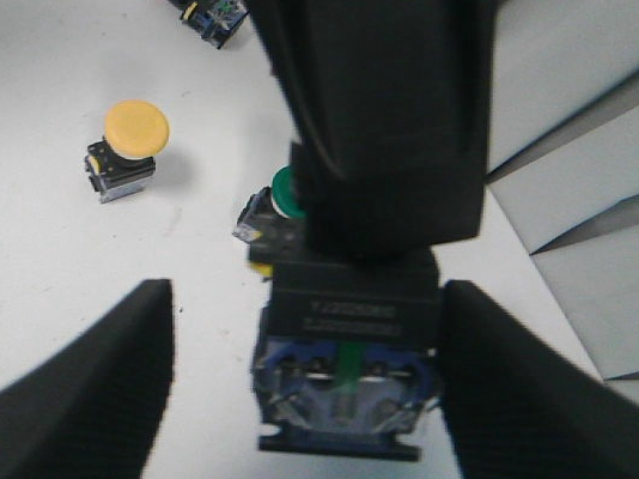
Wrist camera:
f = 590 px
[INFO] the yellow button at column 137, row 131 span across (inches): 1.5
